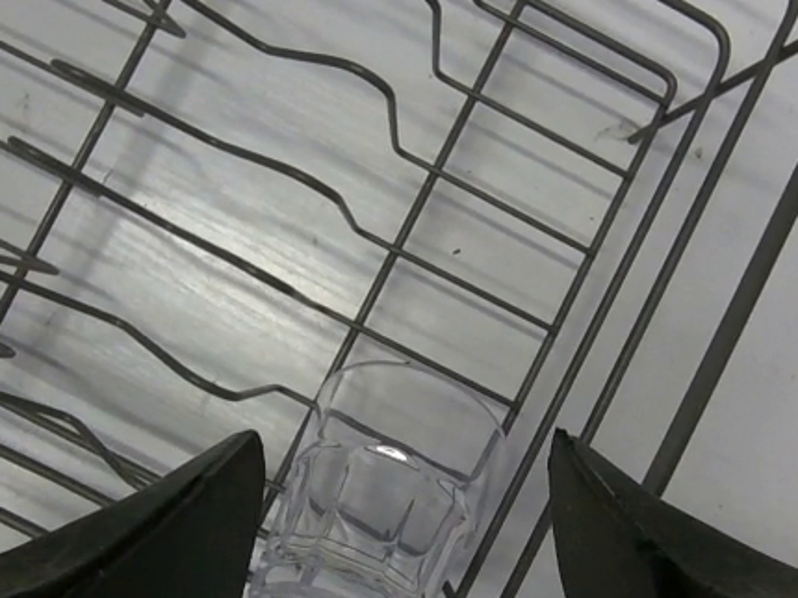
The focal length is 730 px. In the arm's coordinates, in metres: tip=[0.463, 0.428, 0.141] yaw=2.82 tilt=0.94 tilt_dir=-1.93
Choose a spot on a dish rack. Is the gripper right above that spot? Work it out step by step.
Dish rack: at (164, 264)
Where the gripper would land: (400, 432)
Error right in the picture ≈ -0.088 m
Error up in the picture ≈ 0.061 m
Picture right, in the arm's axes = (cos(yaw), sin(yaw)) = (cos(2.82), sin(2.82)) = (-0.949, 0.316)
Picture up, in the arm's axes = (-sin(yaw), cos(yaw)) = (-0.316, -0.949)
Move = error right × picture right + error up × picture up = -0.088 × (-0.949, 0.316) + 0.061 × (-0.316, -0.949) = (0.064, -0.086) m
Target = tip + move = (0.463, 0.428) + (0.064, -0.086) = (0.527, 0.342) m
Length of the move = √(0.064² + (-0.086)²) = 0.107 m
Lined up (within 0.02 m)? 0.107 ≥ 0.02, so no
